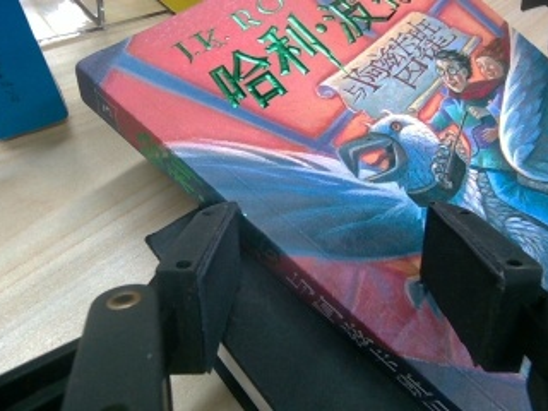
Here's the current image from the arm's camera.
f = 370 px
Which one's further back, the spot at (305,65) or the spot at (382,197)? The spot at (305,65).
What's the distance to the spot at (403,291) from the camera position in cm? 9.4 cm.
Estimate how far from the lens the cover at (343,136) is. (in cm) 12.1 cm.
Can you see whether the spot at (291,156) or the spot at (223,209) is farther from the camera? The spot at (291,156).
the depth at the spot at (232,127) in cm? 11.2 cm.
